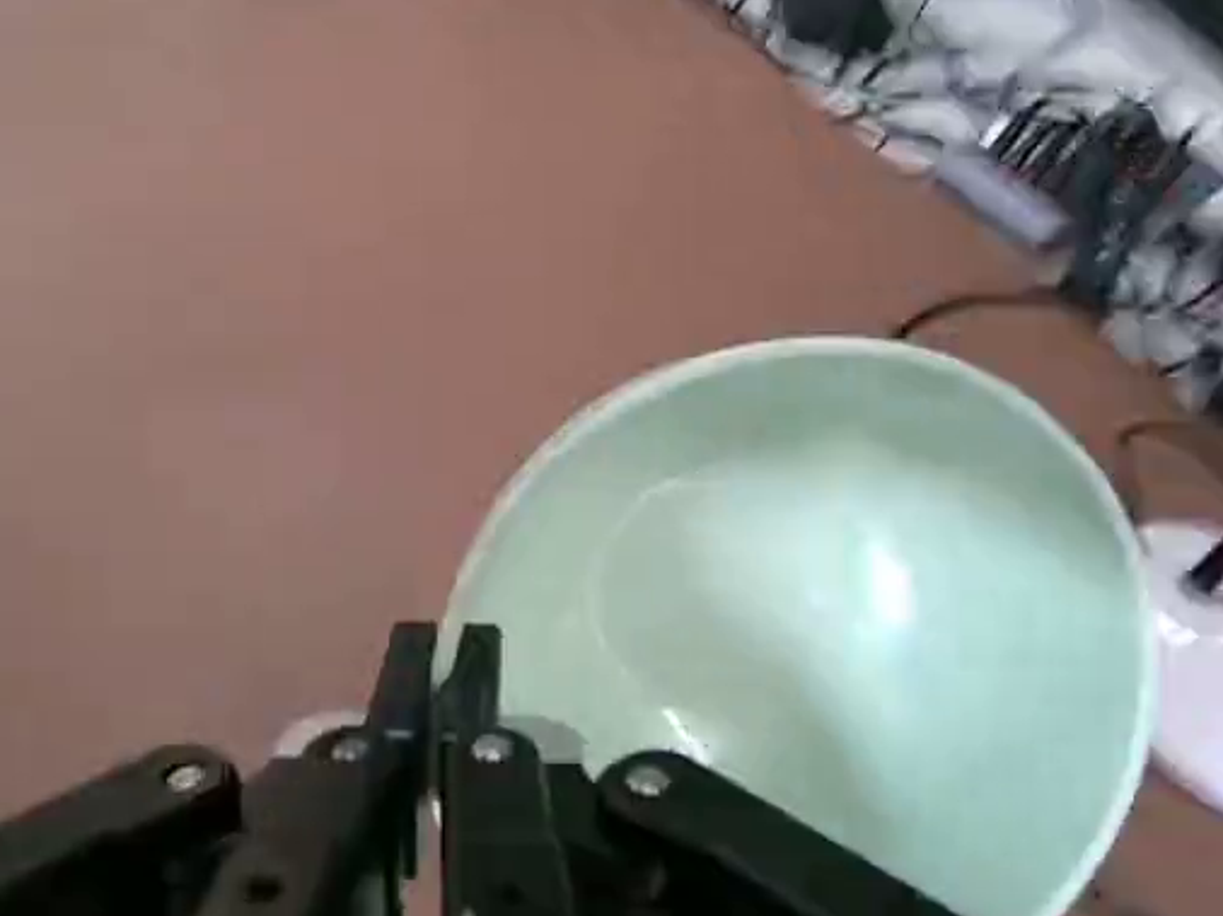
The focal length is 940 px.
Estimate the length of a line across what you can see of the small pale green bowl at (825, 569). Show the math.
True size ≈ 11.0 cm
Edge pixels: (524, 465), (1150, 717)
Apparent size = √((1150 − 524)² + (717 − 465)²) = 675 px
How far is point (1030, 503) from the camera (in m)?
0.157
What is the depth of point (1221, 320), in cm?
56.1
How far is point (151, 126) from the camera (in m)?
0.596
